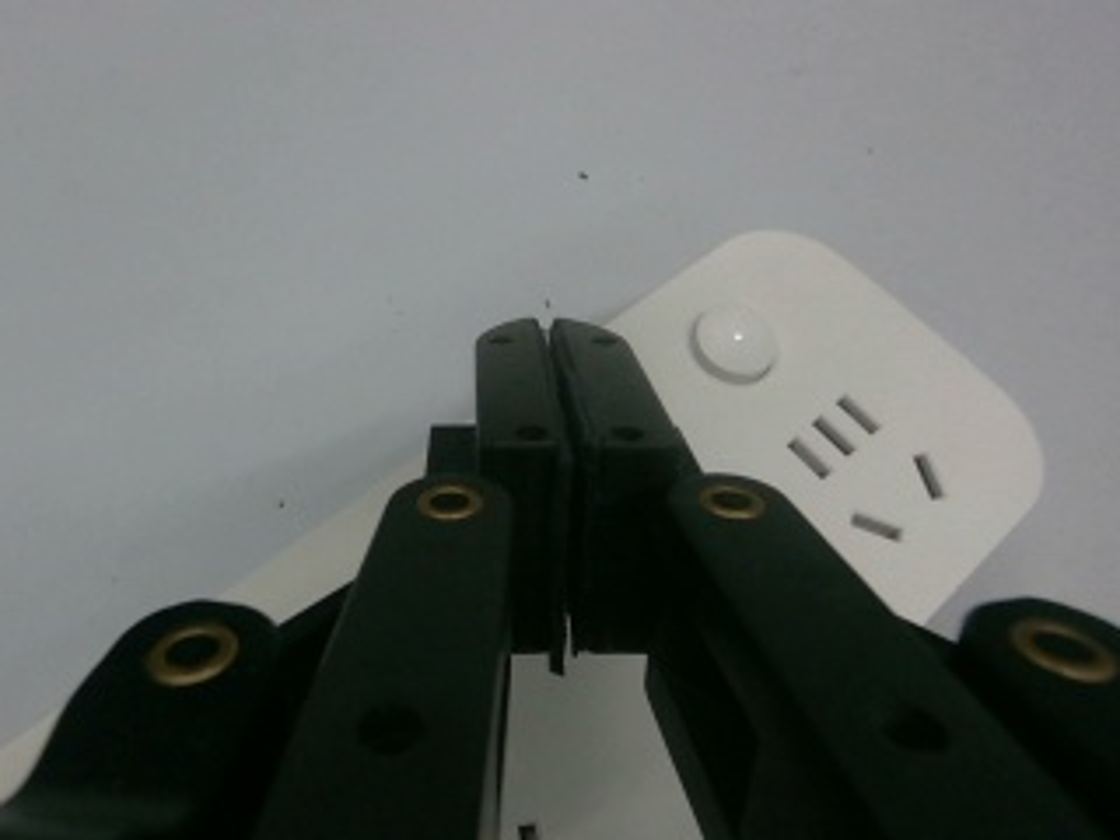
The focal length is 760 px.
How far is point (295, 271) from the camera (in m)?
0.175
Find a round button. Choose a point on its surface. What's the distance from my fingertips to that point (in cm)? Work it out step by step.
Where the fingertips would meet: at (523, 387), depth ~ 10.8 cm
Round button: at (733, 341), depth ~ 12.9 cm
Forward = object depth - fingertip depth = 12.9 - 10.8 = 2.1 cm
Right of the fingertips ~ 3.7 cm
Down from the fingertips ~ -0.9 cm
Total distance = sqrt(forward**2 + right**2 + down**2) = sqrt(2.1**2 + 3.7**2 + (-0.9)**2) = 4.3 cm
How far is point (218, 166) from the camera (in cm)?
18.8
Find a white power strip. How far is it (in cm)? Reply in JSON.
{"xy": [827, 400], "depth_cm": 12.7}
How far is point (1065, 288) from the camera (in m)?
0.182
